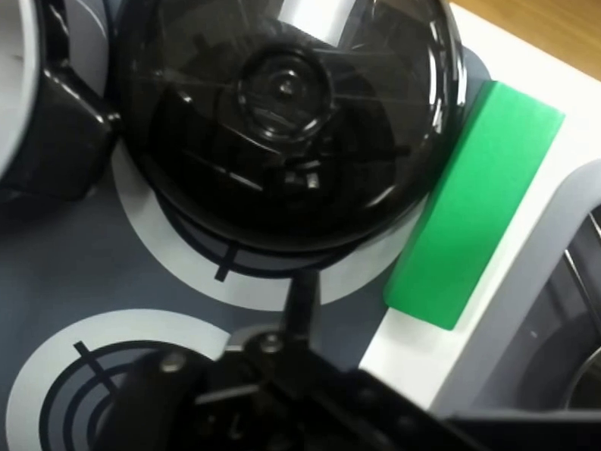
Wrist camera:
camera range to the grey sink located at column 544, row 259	8.2 in.
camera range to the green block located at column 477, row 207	7.6 in.
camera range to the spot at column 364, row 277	8.7 in.
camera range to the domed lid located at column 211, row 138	7.7 in.
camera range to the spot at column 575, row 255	10.3 in.
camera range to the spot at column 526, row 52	7.5 in.
